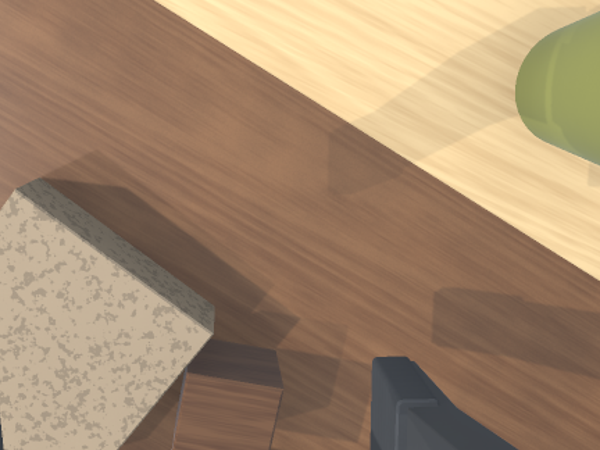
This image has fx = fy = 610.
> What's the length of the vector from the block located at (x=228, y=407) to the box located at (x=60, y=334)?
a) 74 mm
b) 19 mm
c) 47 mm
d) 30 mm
a
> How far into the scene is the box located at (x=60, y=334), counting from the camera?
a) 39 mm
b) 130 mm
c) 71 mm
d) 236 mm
d
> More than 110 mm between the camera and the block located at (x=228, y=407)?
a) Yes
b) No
a
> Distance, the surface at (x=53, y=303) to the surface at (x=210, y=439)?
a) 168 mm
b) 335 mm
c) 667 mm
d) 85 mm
d
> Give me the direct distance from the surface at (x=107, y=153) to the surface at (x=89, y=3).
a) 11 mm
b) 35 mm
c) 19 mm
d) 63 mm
d
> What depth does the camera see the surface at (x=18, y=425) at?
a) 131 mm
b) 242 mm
b
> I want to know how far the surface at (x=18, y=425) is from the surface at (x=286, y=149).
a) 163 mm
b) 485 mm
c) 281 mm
a
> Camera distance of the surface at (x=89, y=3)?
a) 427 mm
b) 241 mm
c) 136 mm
b
